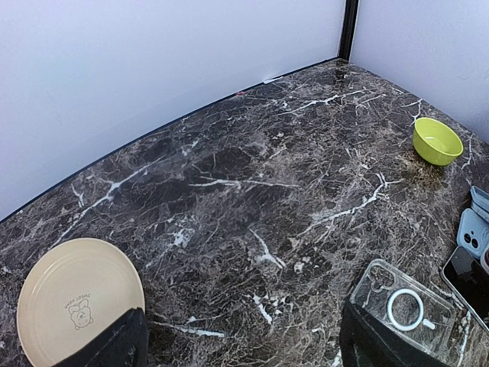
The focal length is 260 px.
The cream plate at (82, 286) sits 11.4 in from the camera.
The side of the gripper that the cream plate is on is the left.
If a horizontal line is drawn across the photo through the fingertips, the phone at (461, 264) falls above it.
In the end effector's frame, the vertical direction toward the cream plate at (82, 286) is down.
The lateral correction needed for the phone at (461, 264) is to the right.
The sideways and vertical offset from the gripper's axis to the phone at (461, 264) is 12.5 in to the right and 5.0 in down.
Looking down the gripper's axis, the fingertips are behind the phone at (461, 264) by 5.5 in.
